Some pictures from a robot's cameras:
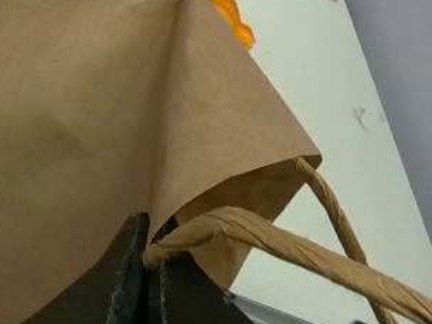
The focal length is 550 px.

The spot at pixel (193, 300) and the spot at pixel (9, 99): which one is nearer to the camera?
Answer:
the spot at pixel (193, 300)
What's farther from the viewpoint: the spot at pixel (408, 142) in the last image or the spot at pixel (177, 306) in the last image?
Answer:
the spot at pixel (408, 142) in the last image
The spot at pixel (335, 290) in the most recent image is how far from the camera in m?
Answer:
0.639m
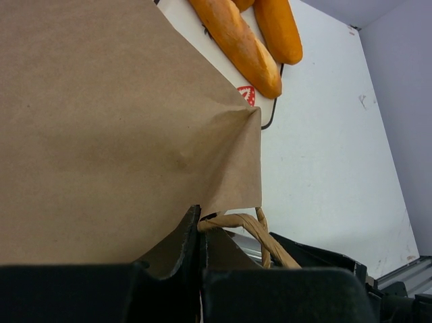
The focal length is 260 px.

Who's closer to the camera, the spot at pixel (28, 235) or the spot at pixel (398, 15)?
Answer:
the spot at pixel (28, 235)
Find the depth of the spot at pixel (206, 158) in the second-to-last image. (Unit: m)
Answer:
0.135m
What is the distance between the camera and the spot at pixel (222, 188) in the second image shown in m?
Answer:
0.128m
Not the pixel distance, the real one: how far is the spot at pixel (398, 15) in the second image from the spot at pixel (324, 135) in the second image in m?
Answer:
0.525m
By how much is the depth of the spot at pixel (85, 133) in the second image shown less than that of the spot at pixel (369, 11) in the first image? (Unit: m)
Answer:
0.755m
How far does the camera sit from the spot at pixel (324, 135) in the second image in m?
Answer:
0.589m
